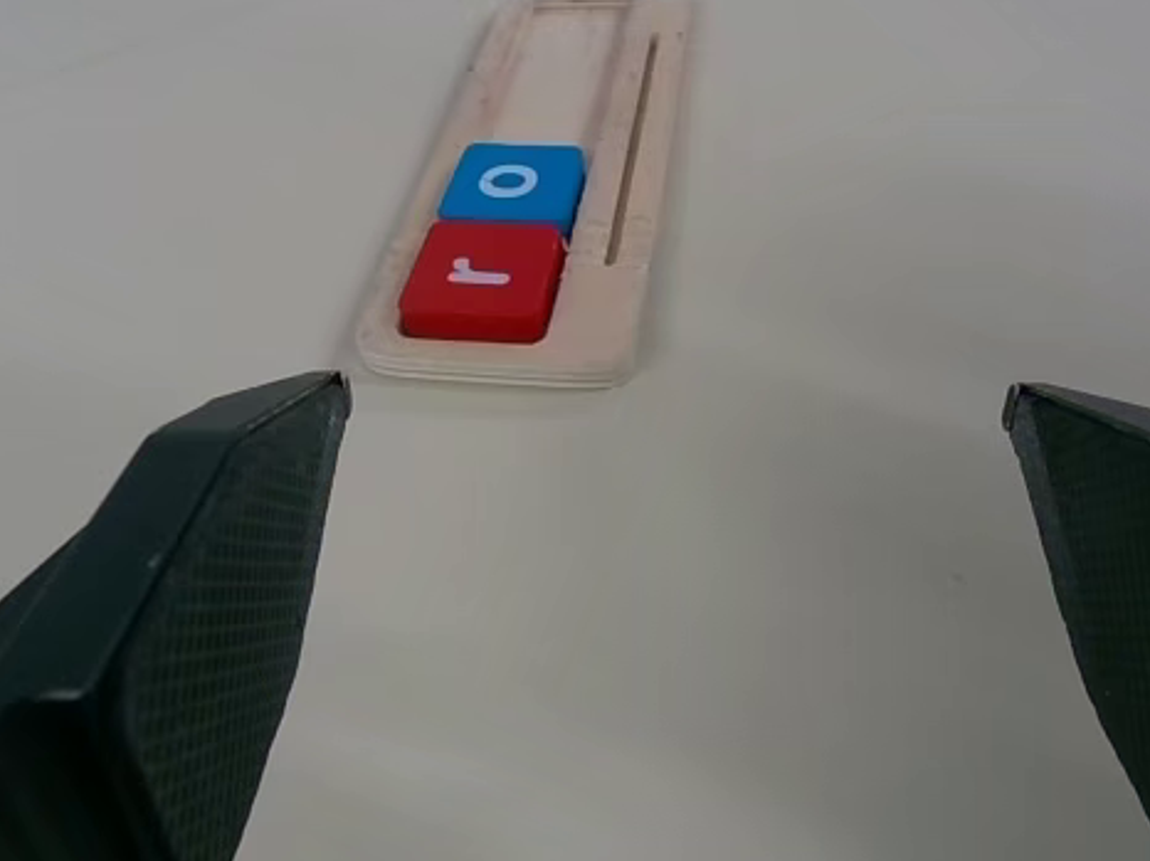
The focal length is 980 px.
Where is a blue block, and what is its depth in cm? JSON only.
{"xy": [504, 181], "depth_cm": 24.9}
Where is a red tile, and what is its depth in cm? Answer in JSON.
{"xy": [482, 280], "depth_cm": 22.1}
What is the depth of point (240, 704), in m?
0.073
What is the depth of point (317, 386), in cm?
9.5
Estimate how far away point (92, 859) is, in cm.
6.0
